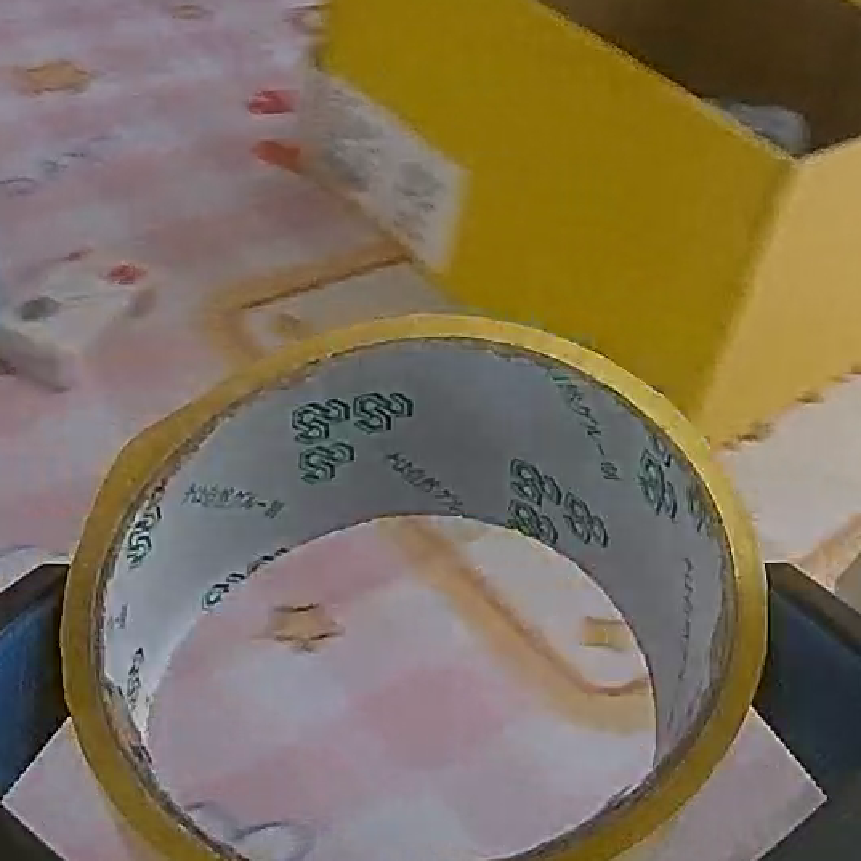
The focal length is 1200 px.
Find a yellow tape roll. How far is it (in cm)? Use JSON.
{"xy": [414, 414], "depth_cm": 15.4}
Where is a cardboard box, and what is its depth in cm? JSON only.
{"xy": [520, 80], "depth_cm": 38.9}
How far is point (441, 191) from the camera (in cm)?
43.4
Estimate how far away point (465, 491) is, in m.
0.161
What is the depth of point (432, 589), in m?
0.329
